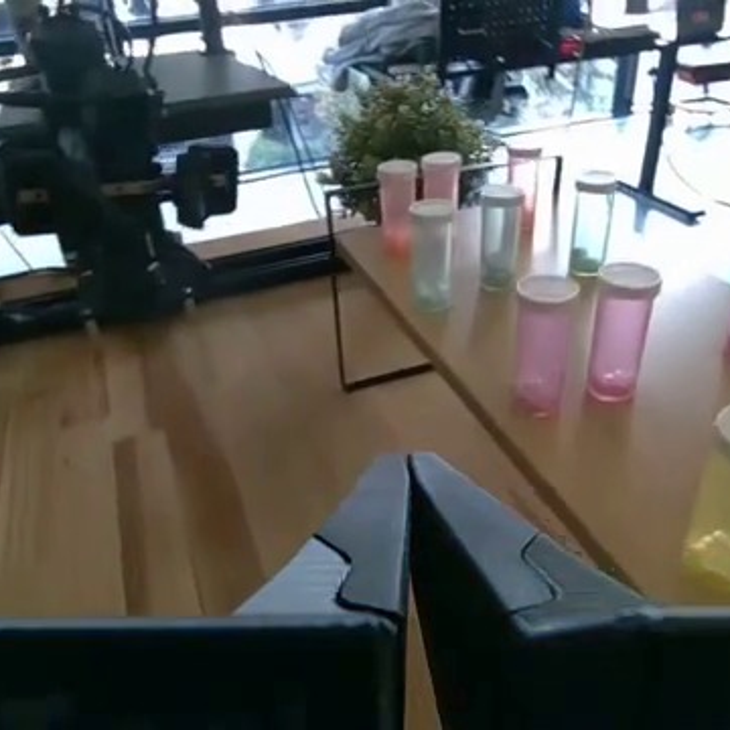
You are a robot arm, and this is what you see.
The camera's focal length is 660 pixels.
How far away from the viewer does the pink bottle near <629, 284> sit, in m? around 0.280 metres
